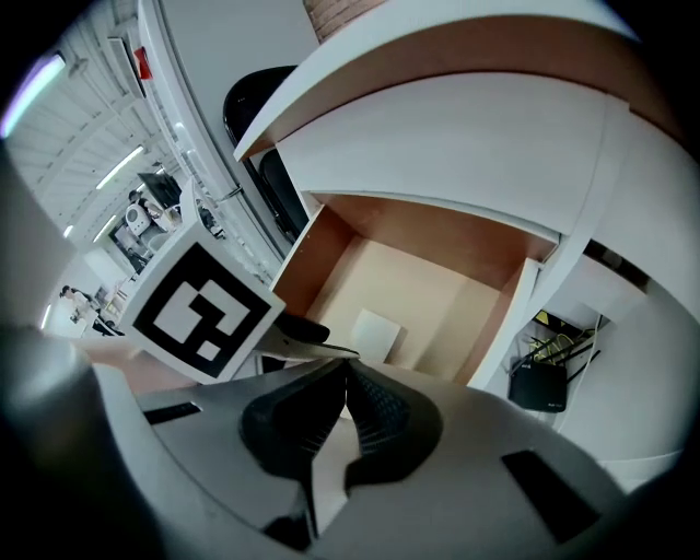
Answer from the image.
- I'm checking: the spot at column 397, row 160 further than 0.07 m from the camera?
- Yes
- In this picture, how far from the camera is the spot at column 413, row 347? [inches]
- It's roughly 8.3 in from the lens.
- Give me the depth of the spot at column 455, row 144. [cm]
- That's 7.0 cm.
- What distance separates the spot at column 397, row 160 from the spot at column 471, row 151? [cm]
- That's roughly 5.3 cm.
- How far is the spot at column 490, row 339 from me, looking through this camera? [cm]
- Somewhere near 11.3 cm.
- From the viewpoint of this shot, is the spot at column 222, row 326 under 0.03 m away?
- No
